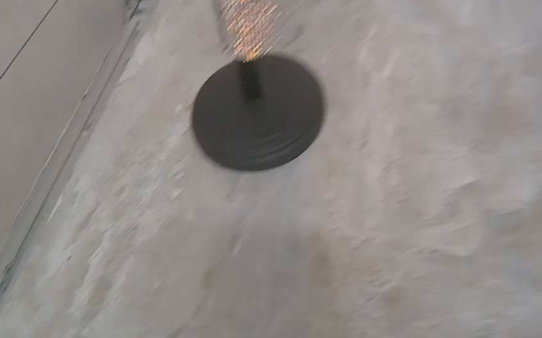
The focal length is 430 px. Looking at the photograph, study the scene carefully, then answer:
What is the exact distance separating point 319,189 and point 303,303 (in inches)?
2.96

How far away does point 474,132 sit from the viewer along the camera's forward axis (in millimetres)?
297

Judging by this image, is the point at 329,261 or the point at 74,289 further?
the point at 74,289

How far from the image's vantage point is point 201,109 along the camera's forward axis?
1.142ft

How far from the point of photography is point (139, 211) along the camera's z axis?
0.323 meters

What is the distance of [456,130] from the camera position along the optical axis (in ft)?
0.987

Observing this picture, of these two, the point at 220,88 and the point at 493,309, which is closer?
the point at 493,309

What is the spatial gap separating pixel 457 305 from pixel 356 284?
0.183ft

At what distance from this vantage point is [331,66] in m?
0.364

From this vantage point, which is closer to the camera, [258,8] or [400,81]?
[258,8]

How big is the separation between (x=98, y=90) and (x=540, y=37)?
411mm

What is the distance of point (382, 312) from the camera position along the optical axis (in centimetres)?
24.8

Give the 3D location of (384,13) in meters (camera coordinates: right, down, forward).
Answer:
(0.104, -0.134, 0.387)

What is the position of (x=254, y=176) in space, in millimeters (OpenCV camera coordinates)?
(-13, 5, 318)

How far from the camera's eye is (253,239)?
291 millimetres

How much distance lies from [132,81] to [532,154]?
34.0 centimetres

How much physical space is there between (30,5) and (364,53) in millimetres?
308

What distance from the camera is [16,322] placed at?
0.296 metres

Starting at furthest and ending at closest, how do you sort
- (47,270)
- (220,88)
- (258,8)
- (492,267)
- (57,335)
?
(220,88), (47,270), (57,335), (492,267), (258,8)

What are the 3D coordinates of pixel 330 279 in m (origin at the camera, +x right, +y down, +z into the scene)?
(0.036, 0.062, 0.264)

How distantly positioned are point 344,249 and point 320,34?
200 millimetres

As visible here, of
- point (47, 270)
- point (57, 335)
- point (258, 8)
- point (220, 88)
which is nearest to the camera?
point (258, 8)

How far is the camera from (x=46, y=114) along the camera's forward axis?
412 mm
